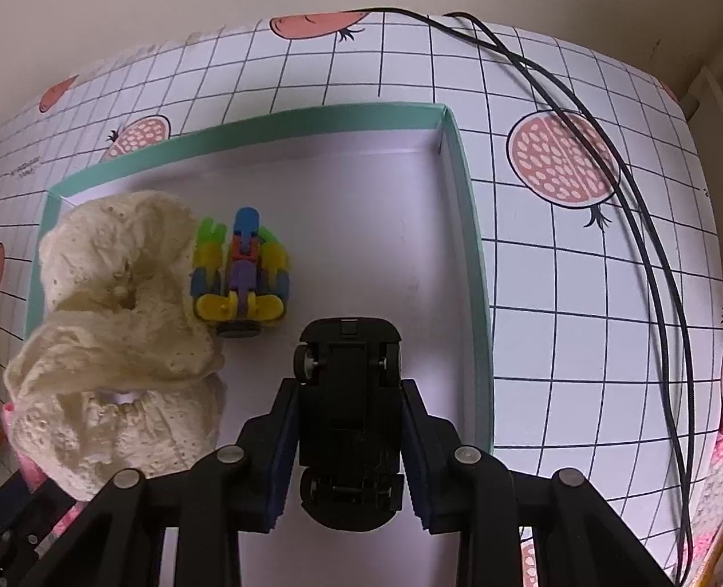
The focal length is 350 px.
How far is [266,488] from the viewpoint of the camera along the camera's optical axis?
6.9cm

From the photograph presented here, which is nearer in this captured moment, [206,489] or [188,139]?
[206,489]

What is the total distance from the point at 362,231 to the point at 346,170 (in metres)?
0.032

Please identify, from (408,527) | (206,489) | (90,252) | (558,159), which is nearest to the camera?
(206,489)

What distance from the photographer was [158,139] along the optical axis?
17.9 centimetres

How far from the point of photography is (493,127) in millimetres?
159

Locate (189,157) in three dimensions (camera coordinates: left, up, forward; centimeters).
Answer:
(8.5, 6.9, 15.1)

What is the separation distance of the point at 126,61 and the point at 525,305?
13.64 inches

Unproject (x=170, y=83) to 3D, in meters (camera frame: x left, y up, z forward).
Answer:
(0.132, 0.149, 0.189)

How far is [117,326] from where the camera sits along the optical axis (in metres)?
0.098

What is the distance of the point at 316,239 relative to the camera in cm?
15.2

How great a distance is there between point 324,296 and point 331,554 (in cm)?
11.6

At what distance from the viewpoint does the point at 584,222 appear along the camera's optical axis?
0.145 metres

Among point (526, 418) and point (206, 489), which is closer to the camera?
point (206, 489)

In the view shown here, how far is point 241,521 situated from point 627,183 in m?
0.221

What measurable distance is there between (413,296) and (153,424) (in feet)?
0.370

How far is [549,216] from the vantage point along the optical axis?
14.8 centimetres

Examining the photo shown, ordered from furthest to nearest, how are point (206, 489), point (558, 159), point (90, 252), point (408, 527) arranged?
point (558, 159), point (408, 527), point (90, 252), point (206, 489)

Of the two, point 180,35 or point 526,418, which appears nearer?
point 526,418

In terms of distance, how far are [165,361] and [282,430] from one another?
0.050 m

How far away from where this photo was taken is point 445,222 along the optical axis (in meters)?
0.148

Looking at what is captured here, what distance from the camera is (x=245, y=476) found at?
0.071 metres

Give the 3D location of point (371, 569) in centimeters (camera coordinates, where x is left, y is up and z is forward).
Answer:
(-0.6, -12.2, 12.1)
